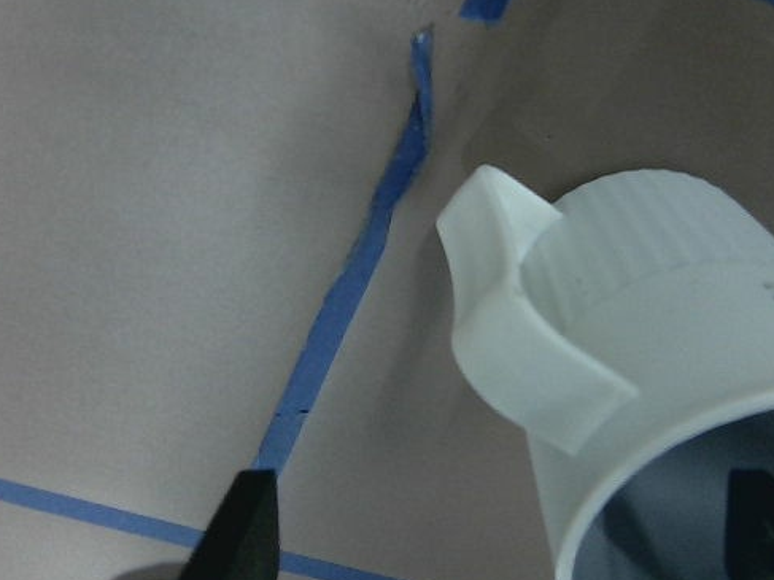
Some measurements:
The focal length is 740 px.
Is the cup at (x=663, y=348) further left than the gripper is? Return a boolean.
false

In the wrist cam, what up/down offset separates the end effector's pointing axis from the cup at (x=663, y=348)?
up 0.038 m

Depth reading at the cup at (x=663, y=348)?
~0.132 m

